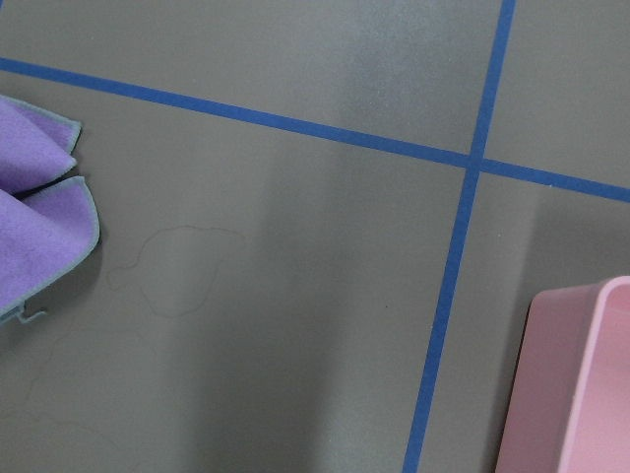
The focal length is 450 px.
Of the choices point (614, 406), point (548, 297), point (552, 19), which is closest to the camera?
point (548, 297)

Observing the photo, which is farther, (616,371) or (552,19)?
(552,19)

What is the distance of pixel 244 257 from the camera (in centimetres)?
34.0

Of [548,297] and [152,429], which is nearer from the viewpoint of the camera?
[548,297]

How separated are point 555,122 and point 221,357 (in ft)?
0.987

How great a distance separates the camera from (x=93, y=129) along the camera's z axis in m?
0.356

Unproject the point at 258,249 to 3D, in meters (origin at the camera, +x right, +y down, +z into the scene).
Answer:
(-0.043, 0.011, 0.340)

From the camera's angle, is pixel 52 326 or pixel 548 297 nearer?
pixel 548 297

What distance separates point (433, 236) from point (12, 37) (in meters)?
0.371

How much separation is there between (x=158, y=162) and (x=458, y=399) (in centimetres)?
28.2

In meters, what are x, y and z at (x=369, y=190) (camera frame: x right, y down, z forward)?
(0.040, -0.033, 0.339)

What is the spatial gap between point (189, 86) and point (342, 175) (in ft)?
0.454

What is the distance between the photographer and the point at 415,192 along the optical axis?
337 mm

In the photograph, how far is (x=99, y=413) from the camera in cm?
33.6

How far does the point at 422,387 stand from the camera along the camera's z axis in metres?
0.324

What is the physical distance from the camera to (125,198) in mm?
349

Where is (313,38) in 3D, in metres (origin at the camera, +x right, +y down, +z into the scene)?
(-0.002, -0.152, 0.352)

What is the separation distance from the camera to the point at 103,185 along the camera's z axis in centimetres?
35.1

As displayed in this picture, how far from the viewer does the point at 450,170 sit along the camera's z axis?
337 mm

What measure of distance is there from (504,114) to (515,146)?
0.082 feet

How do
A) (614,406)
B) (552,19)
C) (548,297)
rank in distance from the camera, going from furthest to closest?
(552,19) → (614,406) → (548,297)

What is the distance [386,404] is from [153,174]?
0.243 m

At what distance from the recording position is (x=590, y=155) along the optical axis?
332 millimetres
